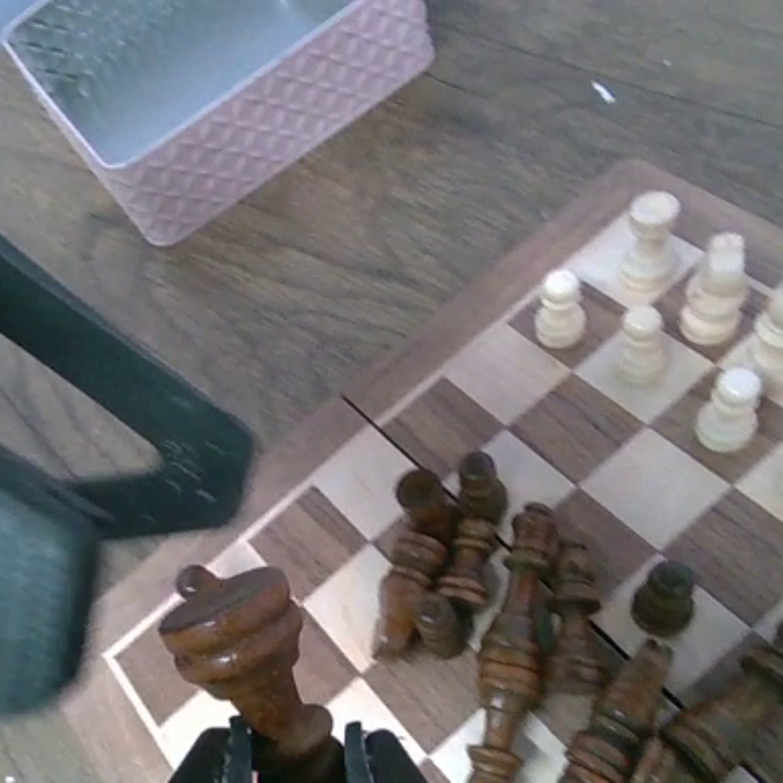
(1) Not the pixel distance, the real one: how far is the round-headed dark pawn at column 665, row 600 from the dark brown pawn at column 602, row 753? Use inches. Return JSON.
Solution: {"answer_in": 1.7}
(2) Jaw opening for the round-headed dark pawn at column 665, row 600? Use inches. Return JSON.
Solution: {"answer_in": 0.6}
